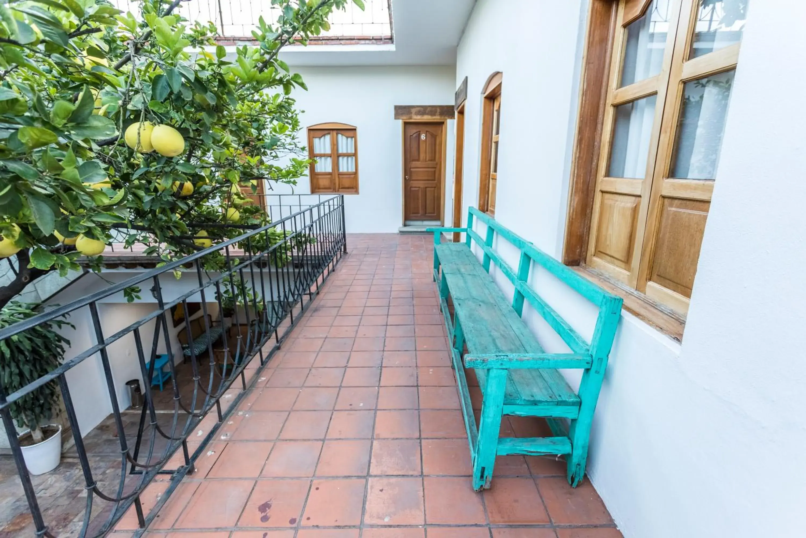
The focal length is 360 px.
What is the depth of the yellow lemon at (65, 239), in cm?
137.0
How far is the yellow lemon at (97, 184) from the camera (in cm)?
122.4
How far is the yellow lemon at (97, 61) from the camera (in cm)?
110.4
